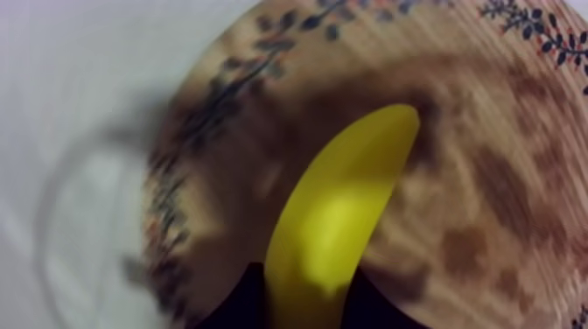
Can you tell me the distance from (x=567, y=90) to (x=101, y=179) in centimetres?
29.2

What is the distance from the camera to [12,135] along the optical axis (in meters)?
0.190

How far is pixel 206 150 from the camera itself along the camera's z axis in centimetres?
17.8

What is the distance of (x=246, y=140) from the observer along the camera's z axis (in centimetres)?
17.4

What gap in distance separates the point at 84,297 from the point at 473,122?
0.296 m

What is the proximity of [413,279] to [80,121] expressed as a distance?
0.228 m

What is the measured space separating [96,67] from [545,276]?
0.324m

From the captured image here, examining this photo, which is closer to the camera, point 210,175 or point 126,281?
point 210,175

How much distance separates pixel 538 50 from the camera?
0.145 m

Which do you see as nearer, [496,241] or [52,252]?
[496,241]

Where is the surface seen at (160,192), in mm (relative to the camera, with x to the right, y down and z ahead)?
(-77, 14, 186)

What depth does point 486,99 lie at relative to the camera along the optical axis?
0.513 feet

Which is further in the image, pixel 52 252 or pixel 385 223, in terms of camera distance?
pixel 52 252

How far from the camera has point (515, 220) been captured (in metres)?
0.170

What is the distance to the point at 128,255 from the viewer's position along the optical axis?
0.201 metres

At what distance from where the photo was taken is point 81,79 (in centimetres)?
17.6

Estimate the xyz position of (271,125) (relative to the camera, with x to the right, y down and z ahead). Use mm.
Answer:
(-11, -21, 171)
